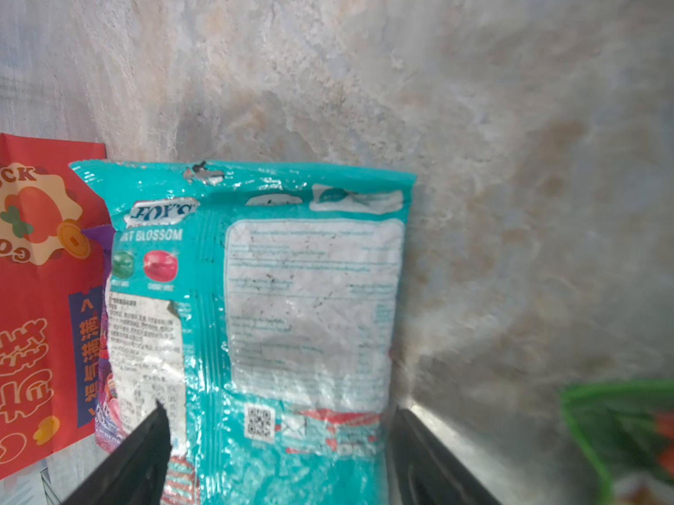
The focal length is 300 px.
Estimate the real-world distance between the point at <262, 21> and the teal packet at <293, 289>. 10.3 centimetres
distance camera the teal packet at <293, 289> 8.5 centimetres
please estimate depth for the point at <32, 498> 48.7 centimetres
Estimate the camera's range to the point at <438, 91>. 9.3 centimetres
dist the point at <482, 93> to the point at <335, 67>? 4.7 centimetres
